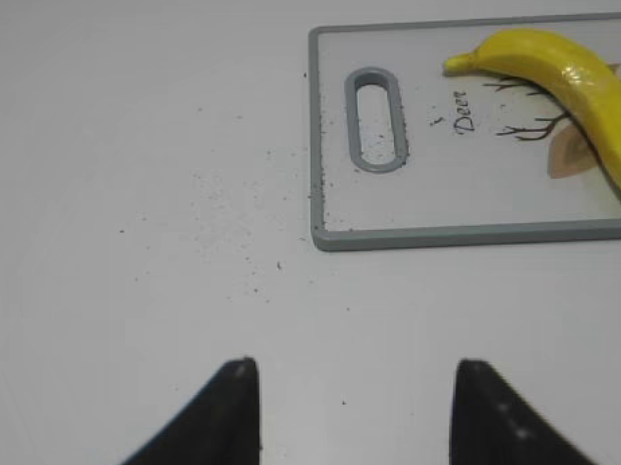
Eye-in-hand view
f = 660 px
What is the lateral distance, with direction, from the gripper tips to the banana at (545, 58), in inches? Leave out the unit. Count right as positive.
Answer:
5.4
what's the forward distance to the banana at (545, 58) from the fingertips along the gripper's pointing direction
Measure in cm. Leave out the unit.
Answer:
38.0
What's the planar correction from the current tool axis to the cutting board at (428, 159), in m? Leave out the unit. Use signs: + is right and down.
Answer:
0.053, 0.037
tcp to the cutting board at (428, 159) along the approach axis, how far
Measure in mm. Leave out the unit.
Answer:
340
